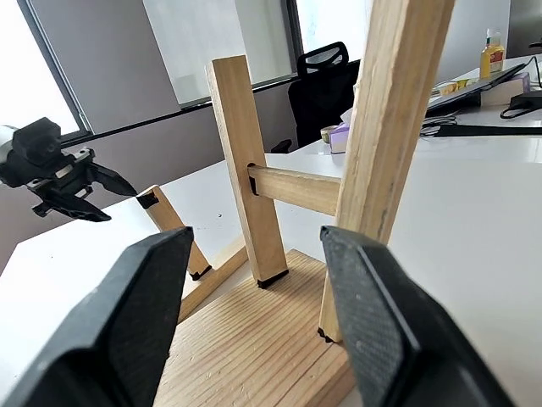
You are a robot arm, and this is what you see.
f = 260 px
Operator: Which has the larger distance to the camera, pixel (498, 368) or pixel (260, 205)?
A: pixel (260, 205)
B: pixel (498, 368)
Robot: A
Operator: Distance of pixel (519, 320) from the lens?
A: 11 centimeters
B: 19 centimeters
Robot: B
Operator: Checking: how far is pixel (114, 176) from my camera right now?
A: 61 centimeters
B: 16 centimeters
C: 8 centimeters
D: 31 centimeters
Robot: D
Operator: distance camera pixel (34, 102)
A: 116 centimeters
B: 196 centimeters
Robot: A
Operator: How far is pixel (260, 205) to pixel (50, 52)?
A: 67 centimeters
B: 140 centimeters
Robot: B
